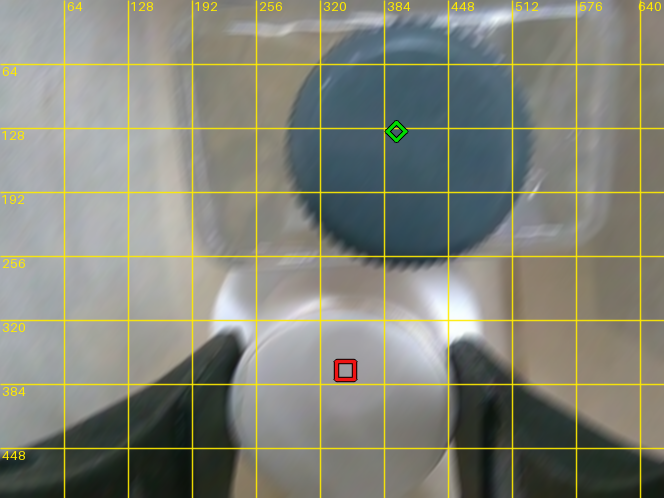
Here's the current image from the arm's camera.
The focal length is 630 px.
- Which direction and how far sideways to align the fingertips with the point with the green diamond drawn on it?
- Roughly 0.6 cm to the right.
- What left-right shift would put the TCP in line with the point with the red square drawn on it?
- 0.3 cm to the left to line up with the point with the red square drawn on it.
